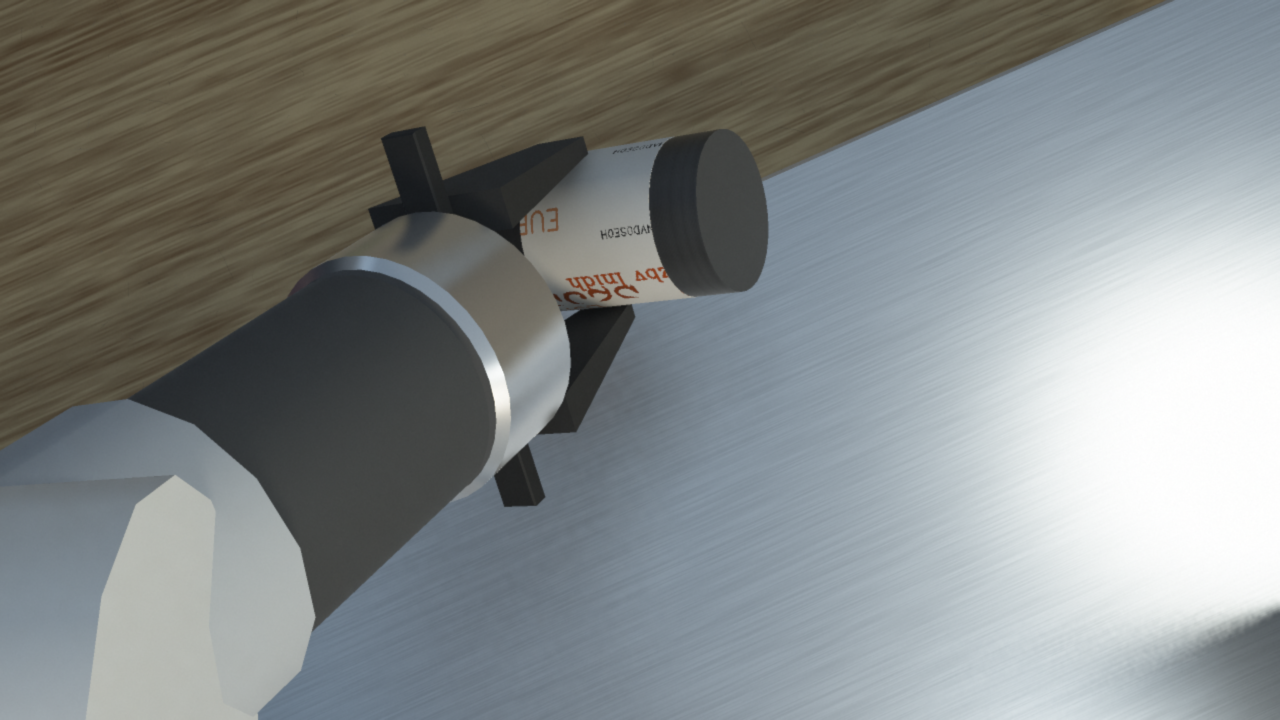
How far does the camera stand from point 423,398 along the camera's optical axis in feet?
1.103

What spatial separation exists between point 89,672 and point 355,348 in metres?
0.128

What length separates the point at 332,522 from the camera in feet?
1.004

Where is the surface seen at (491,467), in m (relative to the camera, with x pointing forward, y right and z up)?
(0.370, -0.036, -0.026)

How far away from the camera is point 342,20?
1.458 meters

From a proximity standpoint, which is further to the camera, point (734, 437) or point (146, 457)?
point (734, 437)

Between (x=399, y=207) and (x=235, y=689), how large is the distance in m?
0.160

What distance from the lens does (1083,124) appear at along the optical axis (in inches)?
27.35

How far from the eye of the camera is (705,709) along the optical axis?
0.673 meters

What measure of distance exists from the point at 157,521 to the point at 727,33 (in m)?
1.267

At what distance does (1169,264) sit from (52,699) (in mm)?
584

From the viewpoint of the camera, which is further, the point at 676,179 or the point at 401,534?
the point at 676,179

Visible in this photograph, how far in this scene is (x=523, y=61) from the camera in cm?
145.4

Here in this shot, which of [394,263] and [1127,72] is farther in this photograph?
[1127,72]

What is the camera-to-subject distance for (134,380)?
4.691ft

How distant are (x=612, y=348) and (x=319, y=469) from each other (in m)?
0.152

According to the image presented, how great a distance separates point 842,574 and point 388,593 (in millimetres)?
204

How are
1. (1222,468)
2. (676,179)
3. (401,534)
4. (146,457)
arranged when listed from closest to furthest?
(146,457) < (401,534) < (676,179) < (1222,468)

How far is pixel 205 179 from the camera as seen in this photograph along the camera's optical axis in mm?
1446

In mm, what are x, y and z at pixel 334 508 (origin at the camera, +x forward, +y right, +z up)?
(307, -62, -30)

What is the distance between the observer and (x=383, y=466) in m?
0.321

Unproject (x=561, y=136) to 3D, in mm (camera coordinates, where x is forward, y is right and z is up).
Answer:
(1447, -75, 214)

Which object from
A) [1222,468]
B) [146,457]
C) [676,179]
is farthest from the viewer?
[1222,468]
